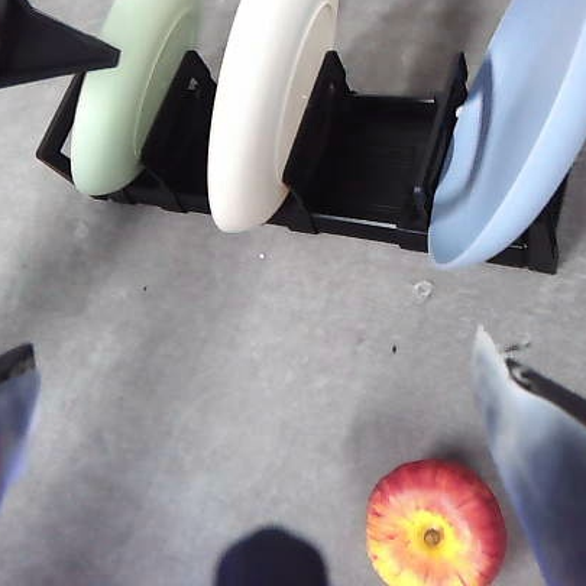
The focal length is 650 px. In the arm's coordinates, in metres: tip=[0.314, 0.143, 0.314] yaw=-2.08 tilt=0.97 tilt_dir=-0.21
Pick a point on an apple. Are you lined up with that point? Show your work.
Apple: pixel (437, 525)
Spot straight below the gripper: (446, 520)
Offset right in the picture ≈ -0.005 m
Offset up in the picture ≈ -0.003 m
Picture right, in the arm's axes = (cos(yaw), sin(yaw)) = (cos(-2.08), sin(-2.08)) = (-0.487, -0.873)
Picture up, in the arm's axes = (-sin(yaw), cos(yaw)) = (0.873, -0.487)
Move = offset right * picture right + offset up * picture up = -0.005 * (-0.487, -0.873) + (-0.003) * (0.873, -0.487) = (0.000, 0.006) m
Goal = tip + move = (0.314, 0.143) + (0.000, 0.006) = (0.314, 0.149) m
Length of the move = sqrt(0.000^2 + 0.006^2) = 0.006 m
Lined up (within 0.02 m)? 0.006 < 0.02, so yes
